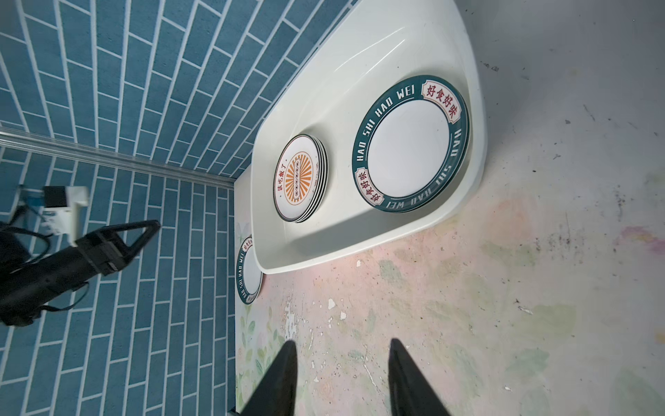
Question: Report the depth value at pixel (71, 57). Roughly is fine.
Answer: ~44 cm

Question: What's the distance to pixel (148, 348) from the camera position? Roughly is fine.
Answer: ~64 cm

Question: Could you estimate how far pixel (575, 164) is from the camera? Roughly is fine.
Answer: ~22 cm

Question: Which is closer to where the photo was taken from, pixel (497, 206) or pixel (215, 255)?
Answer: pixel (497, 206)

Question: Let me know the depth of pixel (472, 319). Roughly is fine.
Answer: ~27 cm

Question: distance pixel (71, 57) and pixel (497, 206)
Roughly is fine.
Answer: ~75 cm

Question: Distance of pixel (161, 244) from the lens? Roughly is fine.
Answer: ~73 cm

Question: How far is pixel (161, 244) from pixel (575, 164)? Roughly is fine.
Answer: ~94 cm

